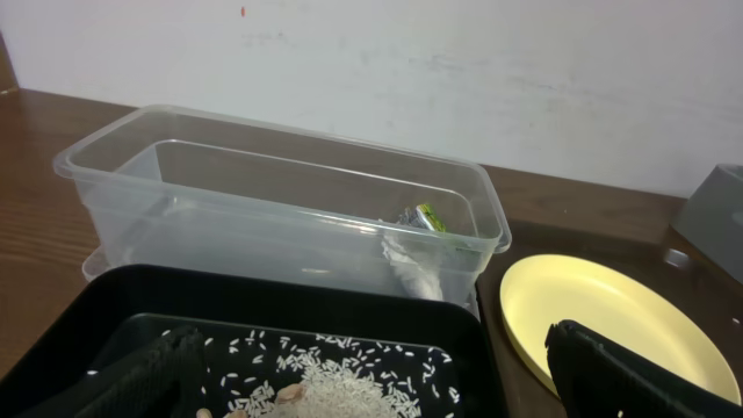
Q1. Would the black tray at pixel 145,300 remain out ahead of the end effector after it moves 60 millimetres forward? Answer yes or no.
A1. yes

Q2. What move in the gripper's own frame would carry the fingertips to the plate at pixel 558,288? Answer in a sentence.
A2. The gripper should go 185 millimetres right, 164 millimetres down and 232 millimetres forward.

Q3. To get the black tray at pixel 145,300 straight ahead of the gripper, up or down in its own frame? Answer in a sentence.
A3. It's down in the gripper's frame.

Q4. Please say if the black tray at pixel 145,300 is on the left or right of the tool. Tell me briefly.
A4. Going by the photo, left.

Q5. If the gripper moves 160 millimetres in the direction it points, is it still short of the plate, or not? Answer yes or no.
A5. yes

